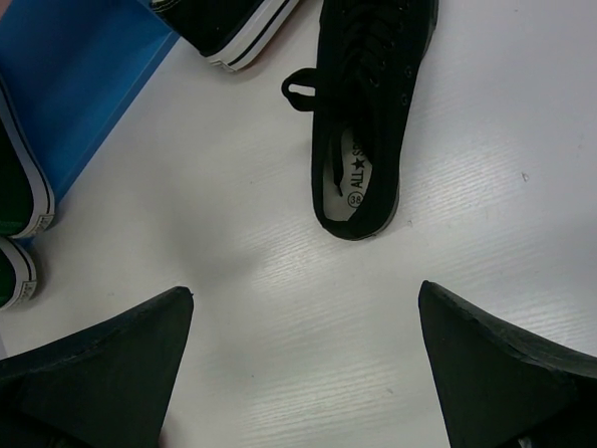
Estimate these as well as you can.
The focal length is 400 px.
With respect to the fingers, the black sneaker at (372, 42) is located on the right.
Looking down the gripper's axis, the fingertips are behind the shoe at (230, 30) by 10 inches.
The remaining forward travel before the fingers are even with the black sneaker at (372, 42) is 8 inches.
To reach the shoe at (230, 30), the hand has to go left.
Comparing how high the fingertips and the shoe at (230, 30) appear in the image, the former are lower.
